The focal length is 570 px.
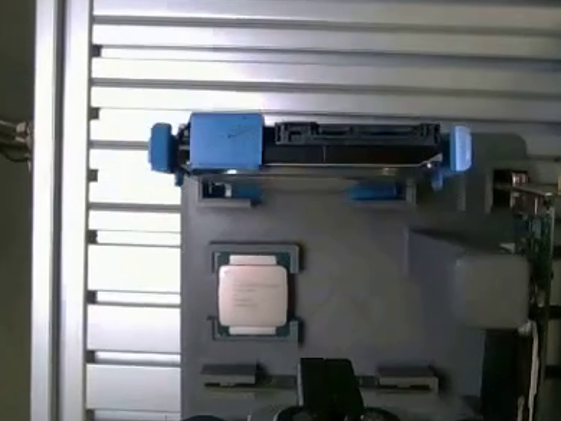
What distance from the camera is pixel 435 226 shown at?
356 mm

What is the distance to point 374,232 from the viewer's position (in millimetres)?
357

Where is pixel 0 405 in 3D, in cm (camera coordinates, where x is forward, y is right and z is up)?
(125.1, -62.5, -43.7)

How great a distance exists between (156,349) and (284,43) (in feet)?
0.706

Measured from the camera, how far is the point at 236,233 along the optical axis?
35.9cm

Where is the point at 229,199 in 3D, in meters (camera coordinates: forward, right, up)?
(0.322, -0.029, 0.006)

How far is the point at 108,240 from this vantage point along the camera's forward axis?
1.222ft

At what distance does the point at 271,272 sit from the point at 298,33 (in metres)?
0.153

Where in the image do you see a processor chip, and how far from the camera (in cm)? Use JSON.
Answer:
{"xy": [252, 292], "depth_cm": 34.5}

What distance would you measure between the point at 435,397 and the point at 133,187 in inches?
9.27

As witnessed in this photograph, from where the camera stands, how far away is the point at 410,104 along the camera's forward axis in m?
0.362

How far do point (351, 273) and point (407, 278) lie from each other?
3.5 centimetres

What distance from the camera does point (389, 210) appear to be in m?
0.356

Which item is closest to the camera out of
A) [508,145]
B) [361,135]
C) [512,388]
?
[361,135]

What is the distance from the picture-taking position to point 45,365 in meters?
0.371

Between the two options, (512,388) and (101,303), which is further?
(101,303)

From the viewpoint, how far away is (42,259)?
370 millimetres

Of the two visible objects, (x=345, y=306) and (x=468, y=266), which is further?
(x=345, y=306)
